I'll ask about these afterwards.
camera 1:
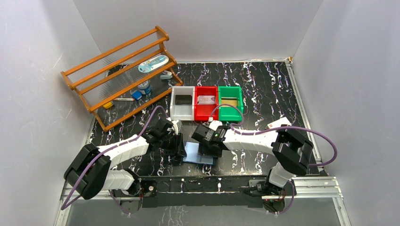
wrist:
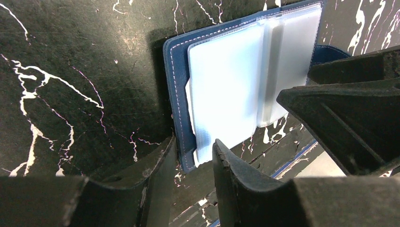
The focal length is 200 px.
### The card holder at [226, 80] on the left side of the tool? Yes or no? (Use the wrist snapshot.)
No

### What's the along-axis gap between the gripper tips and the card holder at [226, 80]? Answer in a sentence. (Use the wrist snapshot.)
Looking down the gripper's axis, the fingertips are behind the card holder at [226, 80] by 2.4 cm.

